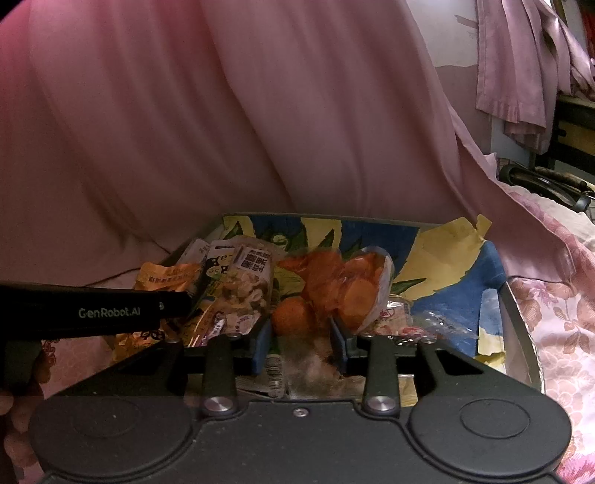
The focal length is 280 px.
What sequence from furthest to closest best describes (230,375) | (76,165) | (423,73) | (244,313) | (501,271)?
(76,165) → (423,73) → (501,271) → (244,313) → (230,375)

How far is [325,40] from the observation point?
27.7 centimetres

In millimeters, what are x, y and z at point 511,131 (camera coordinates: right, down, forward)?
(505, -301, 469)

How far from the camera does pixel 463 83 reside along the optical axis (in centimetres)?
43.7

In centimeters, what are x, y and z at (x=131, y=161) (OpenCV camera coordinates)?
(-23.3, -13.2, 31.7)

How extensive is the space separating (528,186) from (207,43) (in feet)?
1.89

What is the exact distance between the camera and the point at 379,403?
0.06 metres

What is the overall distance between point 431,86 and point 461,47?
1.146 feet

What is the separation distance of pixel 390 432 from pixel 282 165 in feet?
1.14

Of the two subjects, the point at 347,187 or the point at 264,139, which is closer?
the point at 264,139

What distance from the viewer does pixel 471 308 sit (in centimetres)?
21.9

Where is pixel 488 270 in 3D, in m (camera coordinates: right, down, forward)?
(0.188, 0.013, 0.231)

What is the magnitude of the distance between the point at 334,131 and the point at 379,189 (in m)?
0.10

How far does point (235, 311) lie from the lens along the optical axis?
185mm

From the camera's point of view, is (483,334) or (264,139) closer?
(483,334)

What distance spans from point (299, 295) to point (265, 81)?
0.25m

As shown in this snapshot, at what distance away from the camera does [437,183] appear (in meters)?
0.33

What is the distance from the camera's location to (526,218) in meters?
0.25

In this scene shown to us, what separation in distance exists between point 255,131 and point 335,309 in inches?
10.13

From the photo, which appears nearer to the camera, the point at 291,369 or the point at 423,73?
the point at 291,369

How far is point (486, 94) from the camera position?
1.435 ft

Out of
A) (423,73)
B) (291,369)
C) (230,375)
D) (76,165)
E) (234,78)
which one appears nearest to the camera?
(230,375)

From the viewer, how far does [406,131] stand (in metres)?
0.32
